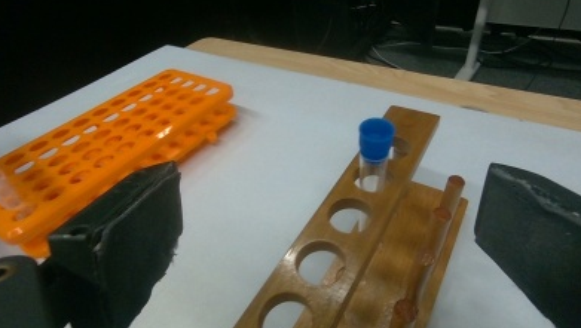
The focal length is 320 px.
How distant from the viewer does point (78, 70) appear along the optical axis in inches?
43.03

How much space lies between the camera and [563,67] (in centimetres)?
152.6

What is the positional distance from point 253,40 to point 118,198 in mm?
1739

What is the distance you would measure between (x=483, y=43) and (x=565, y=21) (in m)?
0.509

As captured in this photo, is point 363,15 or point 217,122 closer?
point 217,122

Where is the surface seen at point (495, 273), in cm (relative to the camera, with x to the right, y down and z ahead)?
(14.0, 7.5, 21.8)

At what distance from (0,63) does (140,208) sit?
1187 mm

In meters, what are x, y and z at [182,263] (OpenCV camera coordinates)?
(-0.086, 0.079, 0.259)

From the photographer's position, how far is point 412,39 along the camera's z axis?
1967 millimetres

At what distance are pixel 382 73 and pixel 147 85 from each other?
0.329 meters

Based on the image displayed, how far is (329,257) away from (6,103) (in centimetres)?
112.9

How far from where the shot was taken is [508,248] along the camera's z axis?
7.6cm

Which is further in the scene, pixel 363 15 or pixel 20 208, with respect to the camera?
pixel 363 15

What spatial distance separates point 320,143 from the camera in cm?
34.7

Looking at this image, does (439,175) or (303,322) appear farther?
(439,175)

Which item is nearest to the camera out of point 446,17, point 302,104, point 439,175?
point 439,175

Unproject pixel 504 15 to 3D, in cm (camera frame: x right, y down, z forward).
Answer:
(94.1, -65.4, 138.3)

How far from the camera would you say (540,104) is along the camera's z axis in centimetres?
37.7

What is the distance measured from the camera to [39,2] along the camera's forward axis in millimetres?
952

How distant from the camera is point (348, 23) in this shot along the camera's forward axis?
158.0 centimetres

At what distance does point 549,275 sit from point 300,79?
16.42 inches

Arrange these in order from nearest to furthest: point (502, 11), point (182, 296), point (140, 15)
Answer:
point (182, 296) → point (140, 15) → point (502, 11)

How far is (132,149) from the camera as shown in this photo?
299mm
